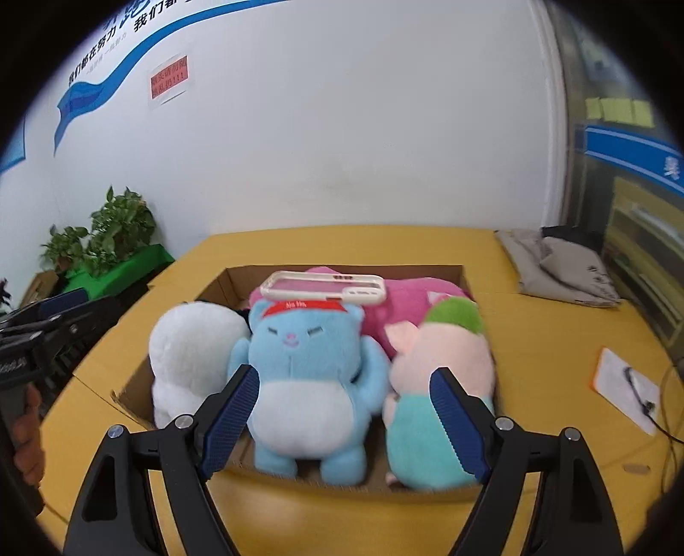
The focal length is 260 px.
I need to know: is the surface at (449, 476) nearer the camera than the surface at (277, 232) is? Write 1 for yes and 0 for no. -> 1
I need to know: is the surface at (252, 454) nearer the camera than the surface at (458, 271) is? Write 1 for yes and 0 for no. -> 1
I need to know: is the surface at (519, 227) nearer the camera than the surface at (278, 463) is? Write 1 for yes and 0 for no. -> 0
Distance from camera to the surface at (247, 239): does it exceed 200 cm? Write 1 for yes and 0 for no. -> 0
Give the 3D distance separating the surface at (247, 239) and the surface at (252, 454). Answer in centimeters. No need to be exact. -> 77 cm
From the surface at (458, 271), how far is the surface at (519, 227)? Answer in centimeters. No need to be exact. -> 58 cm
Estimate the distance that separates the surface at (277, 232) and the surface at (449, 476). Answer in centimeters. No need to be exact. -> 88 cm
